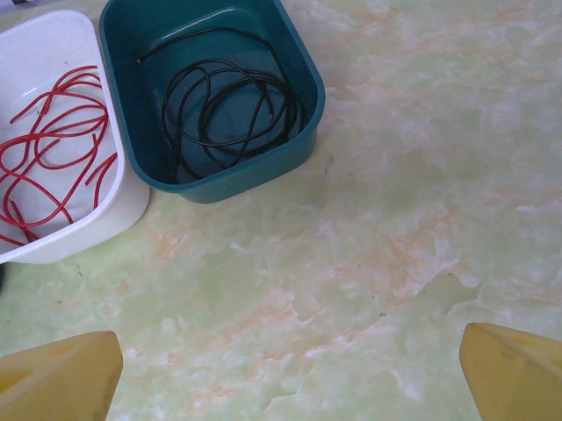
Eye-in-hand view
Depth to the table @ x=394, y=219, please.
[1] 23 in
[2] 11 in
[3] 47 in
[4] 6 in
2
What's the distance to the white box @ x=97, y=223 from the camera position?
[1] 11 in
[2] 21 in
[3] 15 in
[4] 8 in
1
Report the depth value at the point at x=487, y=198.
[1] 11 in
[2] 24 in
1
